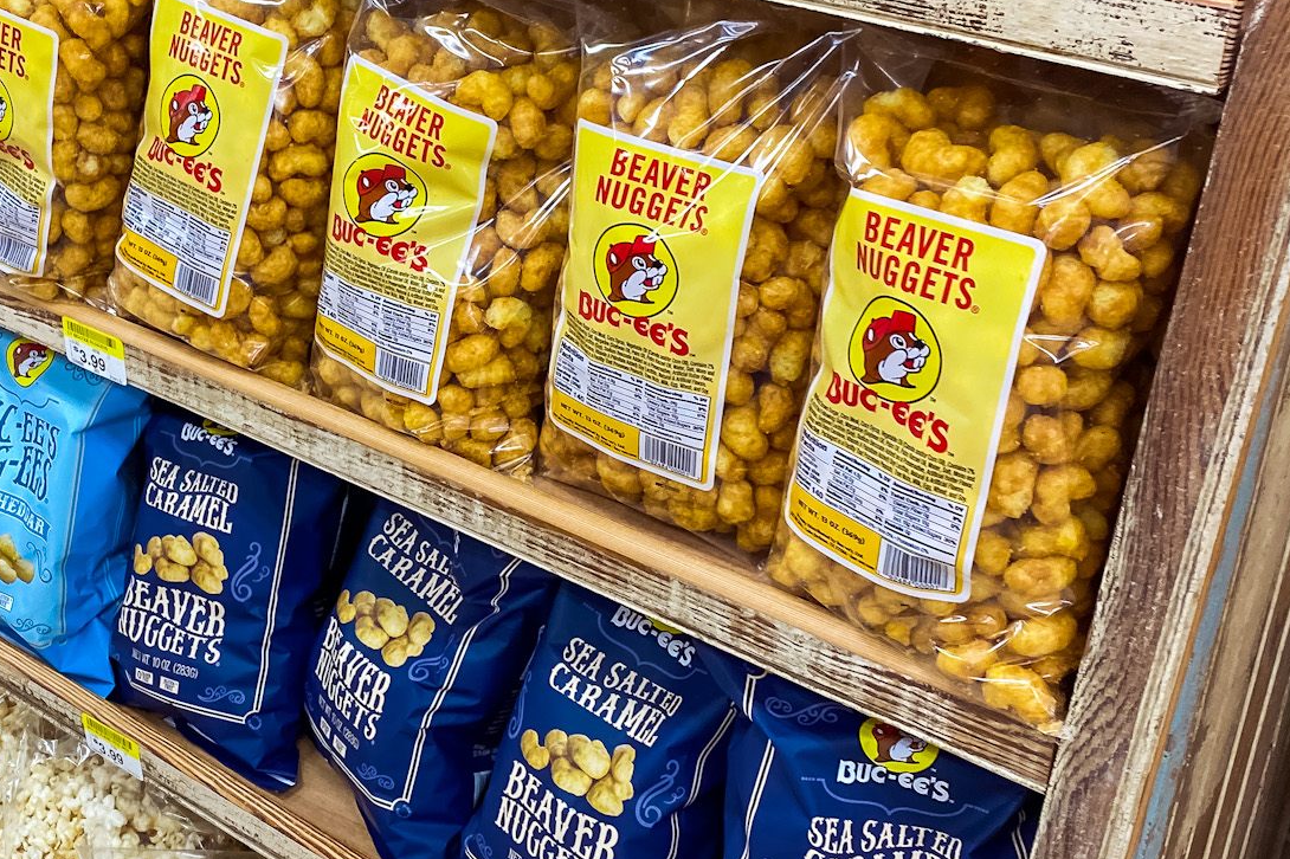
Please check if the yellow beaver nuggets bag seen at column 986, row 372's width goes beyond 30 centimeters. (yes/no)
No
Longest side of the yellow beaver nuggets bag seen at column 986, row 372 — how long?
26.7 centimeters
